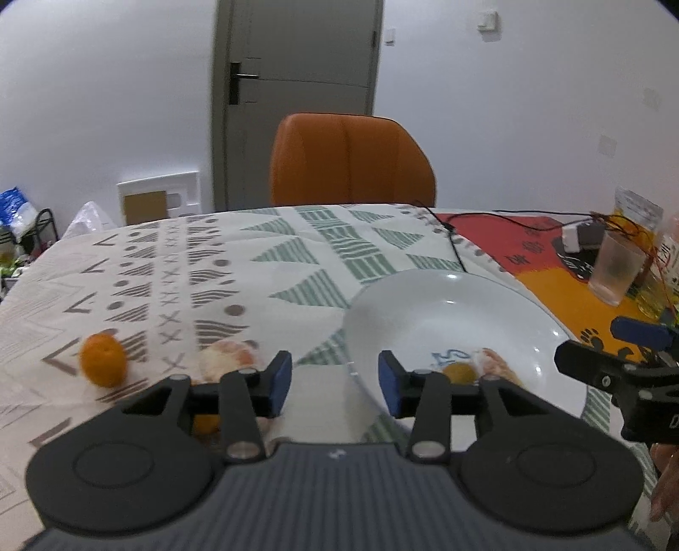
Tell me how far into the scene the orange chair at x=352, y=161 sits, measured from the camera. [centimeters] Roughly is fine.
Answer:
80cm
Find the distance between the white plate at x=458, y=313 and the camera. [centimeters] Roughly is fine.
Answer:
29cm
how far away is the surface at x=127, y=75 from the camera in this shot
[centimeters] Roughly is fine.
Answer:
104cm
